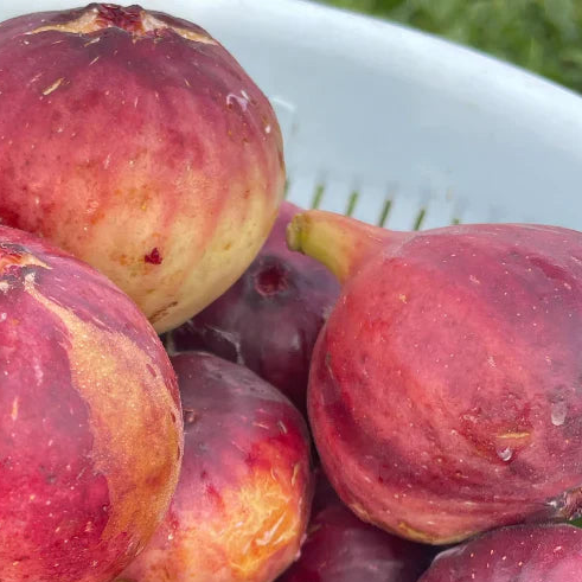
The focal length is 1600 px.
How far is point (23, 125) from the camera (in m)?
0.20
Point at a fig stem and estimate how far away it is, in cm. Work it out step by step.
Location: (336, 240)
Edges: (287, 231), (382, 248)
Apparent span = sqrt((382 - 287)^2 + (248 - 231)^2) = 97 px
True span ≈ 1.3 cm
Depth = focal length * true span / apparent span = 1600 * 1.3 / 97 = 21.4 cm
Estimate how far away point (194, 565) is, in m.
0.21
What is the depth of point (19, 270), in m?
0.17
